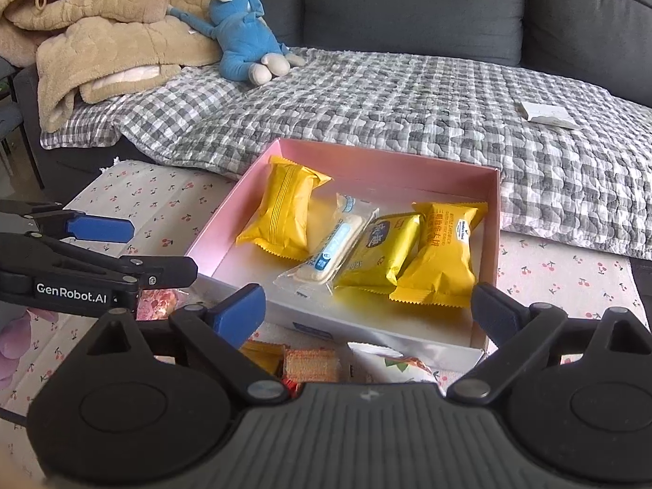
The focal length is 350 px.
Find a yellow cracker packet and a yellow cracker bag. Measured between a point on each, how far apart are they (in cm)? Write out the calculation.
Yellow cracker packet: pixel (278, 231), depth ≈ 31.1 cm
Yellow cracker bag: pixel (374, 264), depth ≈ 27.0 cm
Difference across the image ≈ 9.0 cm
Depth difference = 31.1 - 27.0 = 4.1 cm
Straight-line distance = √(difference across the image² + depth difference²) = √(9.0² + 4.1²) = 9.9 cm
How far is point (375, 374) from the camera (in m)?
0.199
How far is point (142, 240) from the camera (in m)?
0.353
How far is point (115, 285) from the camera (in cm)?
11.2
